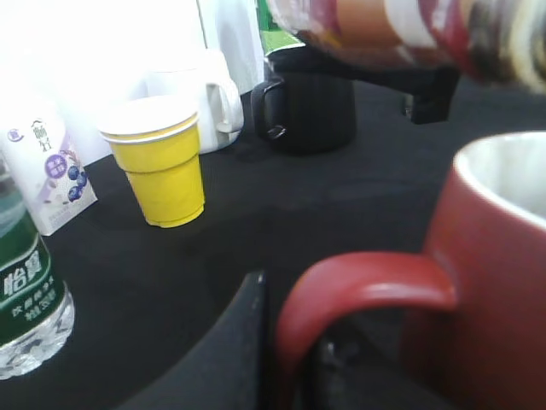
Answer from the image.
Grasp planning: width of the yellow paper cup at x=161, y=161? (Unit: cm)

Something like 5.6 cm.

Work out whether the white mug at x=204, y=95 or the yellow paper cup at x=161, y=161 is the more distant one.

The white mug is farther.

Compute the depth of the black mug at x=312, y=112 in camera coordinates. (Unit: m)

Estimated at 0.382 m.

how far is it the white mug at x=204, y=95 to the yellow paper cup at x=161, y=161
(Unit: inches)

The distance is about 5.5 in.

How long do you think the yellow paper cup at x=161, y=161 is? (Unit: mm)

It's about 99 mm long.

